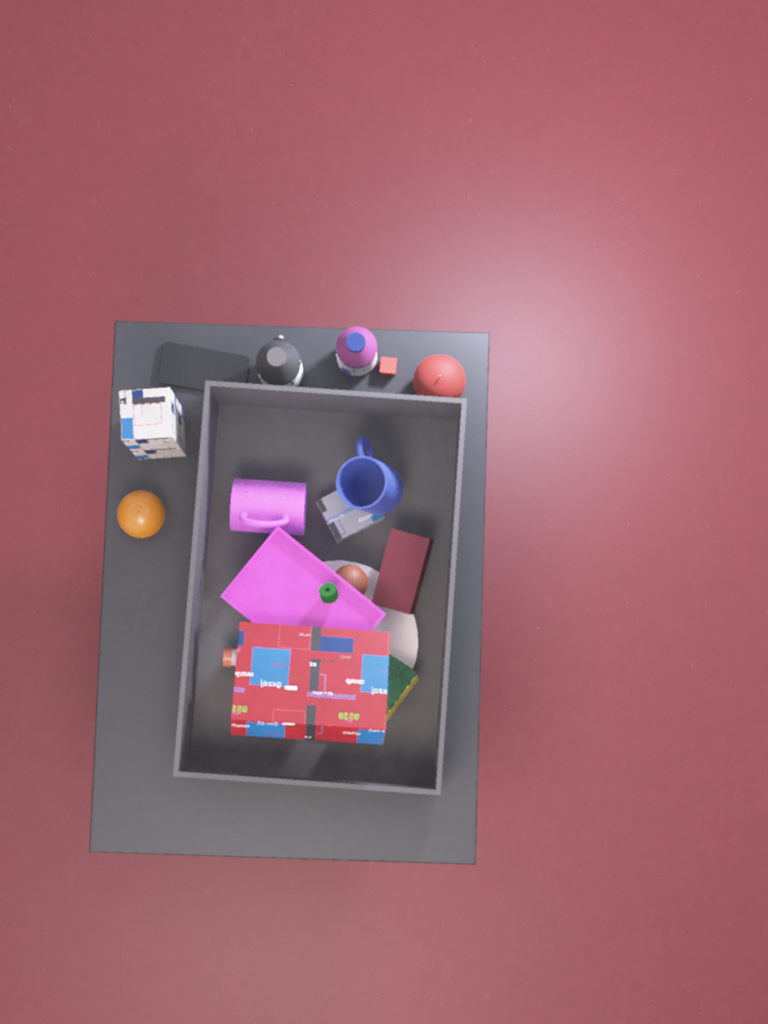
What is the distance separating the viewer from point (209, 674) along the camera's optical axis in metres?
3.12

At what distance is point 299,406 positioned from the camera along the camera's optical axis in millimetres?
3135

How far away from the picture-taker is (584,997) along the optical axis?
12.091ft

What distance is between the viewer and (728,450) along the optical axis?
12.477 feet

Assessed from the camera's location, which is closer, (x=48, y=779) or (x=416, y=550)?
(x=416, y=550)

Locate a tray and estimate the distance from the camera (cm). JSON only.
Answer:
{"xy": [294, 589], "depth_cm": 302.1}

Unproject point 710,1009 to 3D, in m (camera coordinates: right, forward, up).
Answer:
(0.611, 3.683, -0.931)

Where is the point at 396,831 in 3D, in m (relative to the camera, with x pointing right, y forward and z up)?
(0.020, 3.093, -0.502)

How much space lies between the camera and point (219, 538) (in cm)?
314.2

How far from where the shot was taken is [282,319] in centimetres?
383.1

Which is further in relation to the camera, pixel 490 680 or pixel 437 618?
pixel 490 680

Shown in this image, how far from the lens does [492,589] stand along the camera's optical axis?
12.375ft

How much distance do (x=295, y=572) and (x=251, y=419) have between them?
11.43 inches

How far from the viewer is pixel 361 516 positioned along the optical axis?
10.221ft

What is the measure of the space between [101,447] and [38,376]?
187 millimetres

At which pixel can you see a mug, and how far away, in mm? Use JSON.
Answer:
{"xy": [268, 506], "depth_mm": 3065}

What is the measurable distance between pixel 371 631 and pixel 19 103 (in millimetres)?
1503

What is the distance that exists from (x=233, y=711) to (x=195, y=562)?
9.30 inches
